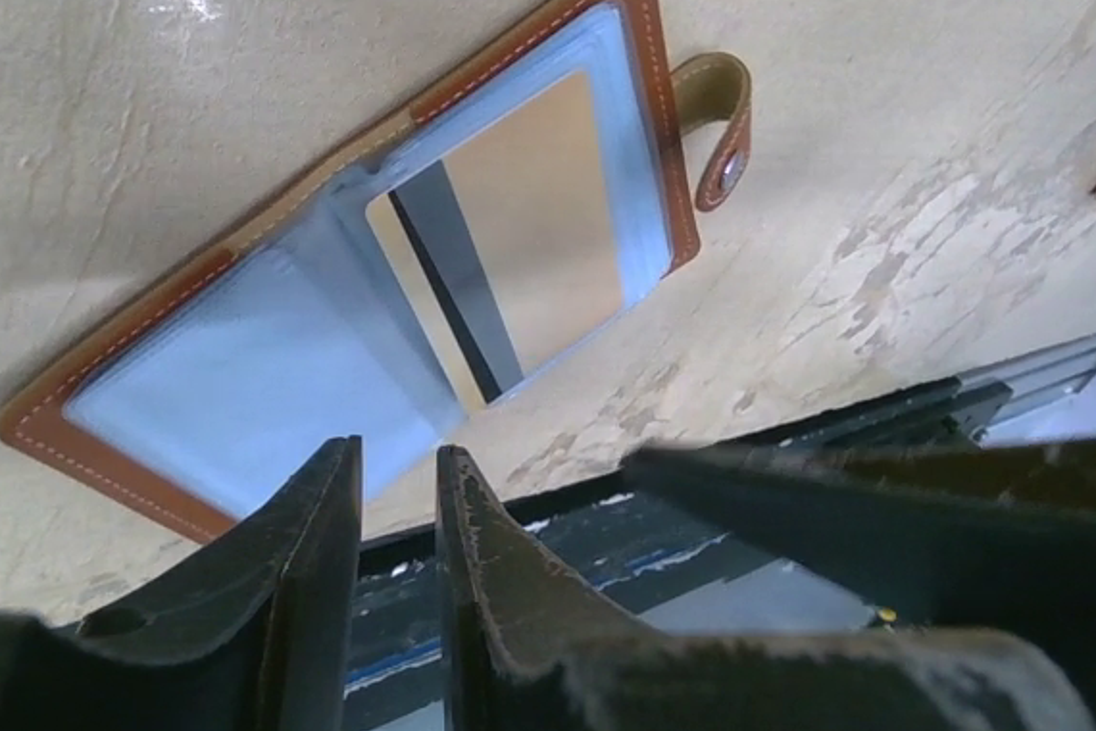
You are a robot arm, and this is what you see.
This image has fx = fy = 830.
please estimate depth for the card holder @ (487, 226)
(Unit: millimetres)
183 millimetres
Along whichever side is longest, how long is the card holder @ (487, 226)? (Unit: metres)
0.17 metres
